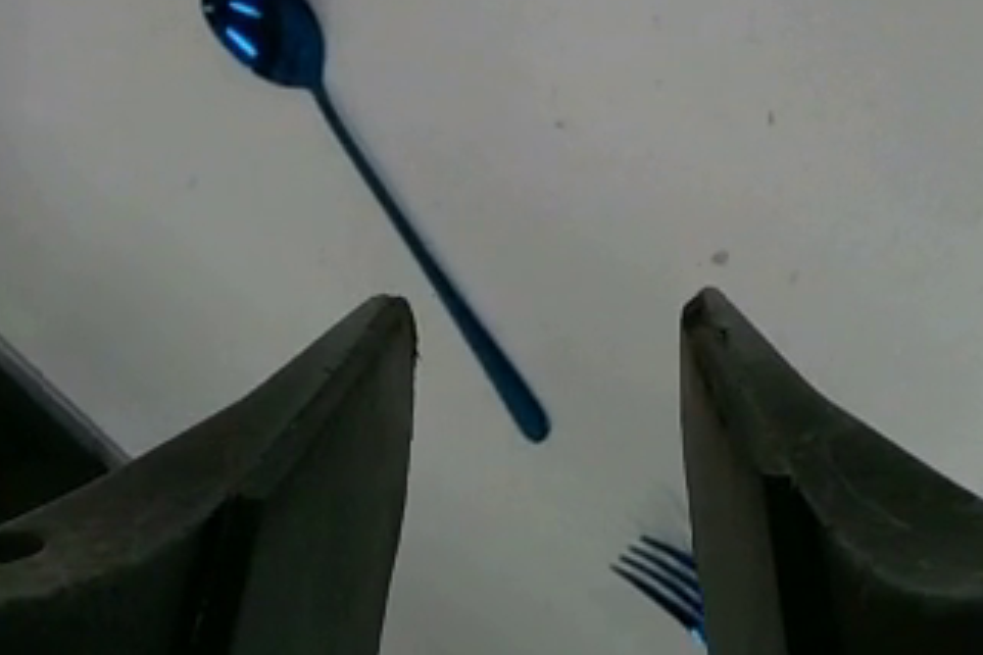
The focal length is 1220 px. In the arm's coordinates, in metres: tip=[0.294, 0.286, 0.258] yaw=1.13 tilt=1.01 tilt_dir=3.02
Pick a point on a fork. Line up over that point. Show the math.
Fork: pixel (659, 567)
Spot straight below the gripper: (920, 264)
Gap right in the picture ≈ -0.087 m
Gap up in the picture ≈ -0.097 m
Picture right, in the arm's axes = (cos(yaw), sin(yaw)) = (cos(1.13), sin(1.13)) = (0.427, 0.904)
Picture up, in the arm's axes = (-sin(yaw), cos(yaw)) = (-0.904, 0.427)
Move = gap right × picture right + gap up × picture up = -0.087 × (0.427, 0.904) + (-0.097) × (-0.904, 0.427) = (0.051, -0.120) m
New position = tip + move = (0.294, 0.286) + (0.051, -0.120) = (0.345, 0.166) m
Length of the move = √(0.051² + (-0.120)²) = 0.130 m
Lined up before the move (within 0.02 m)? 0.130 ≥ 0.02, so no
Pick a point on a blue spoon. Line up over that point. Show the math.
Blue spoon: pixel (258, 10)
Spot straight below the gripper: (920, 264)
Gap right in the picture ≈ -0.223 m
Gap up in the picture ≈ 0.091 m
Picture right, in the arm's axes = (cos(yaw), sin(yaw)) = (cos(1.13), sin(1.13)) = (0.427, 0.904)
Picture up, in the arm's axes = (-sin(yaw), cos(yaw)) = (-0.904, 0.427)
Move = gap right × picture right + gap up × picture up = -0.223 × (0.427, 0.904) + 0.091 × (-0.904, 0.427) = (-0.177, -0.163) m
New position = tip + move = (0.294, 0.286) + (-0.177, -0.163) = (0.117, 0.123) m
Length of the move = √((-0.177)² + (-0.163)²) = 0.241 m
Lined up before the move (within 0.02 m)? 0.241 ≥ 0.02, so no
